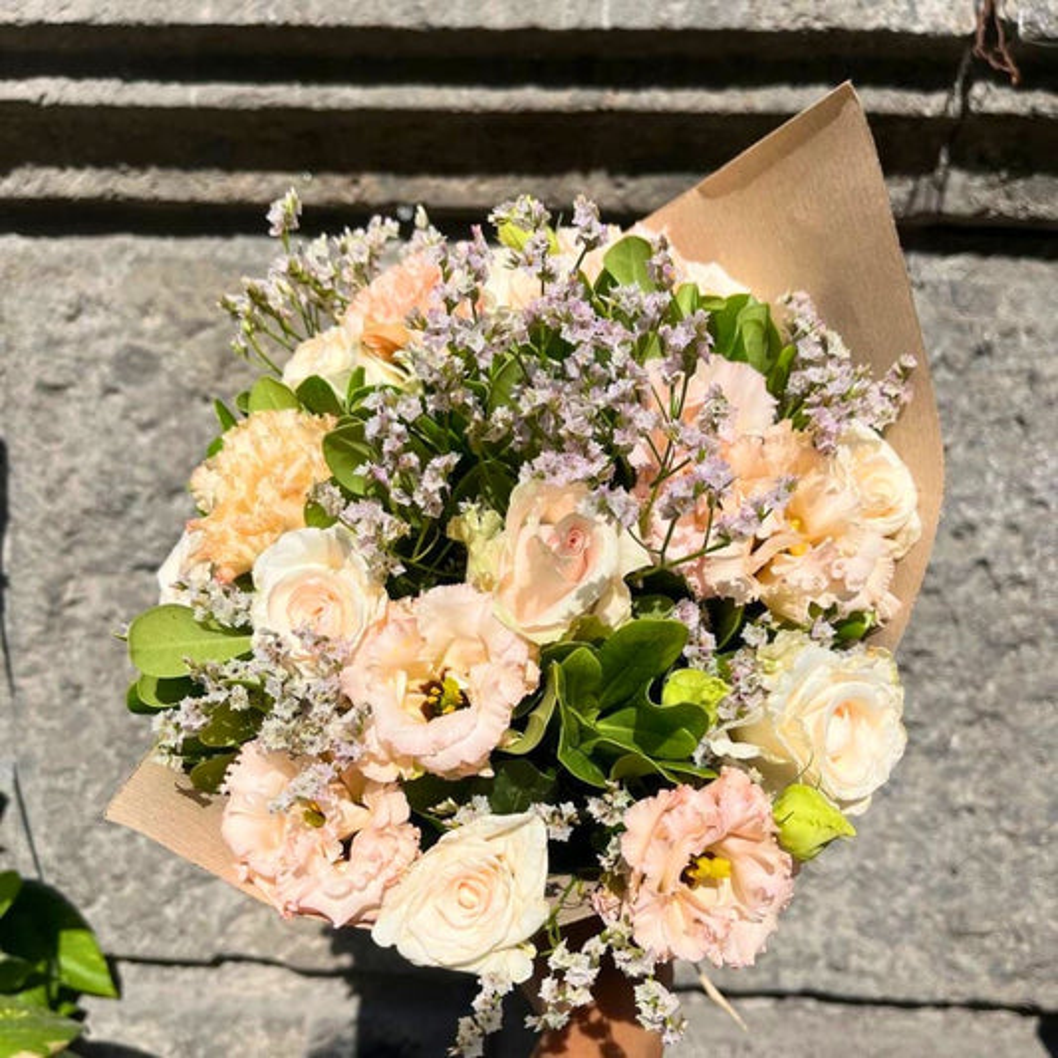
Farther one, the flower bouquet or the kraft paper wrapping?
The kraft paper wrapping is the farther one.
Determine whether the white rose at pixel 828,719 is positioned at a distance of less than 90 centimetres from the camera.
Yes
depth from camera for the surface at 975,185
Roughly 76.7 centimetres.
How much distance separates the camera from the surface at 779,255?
The depth is 62.8 centimetres.
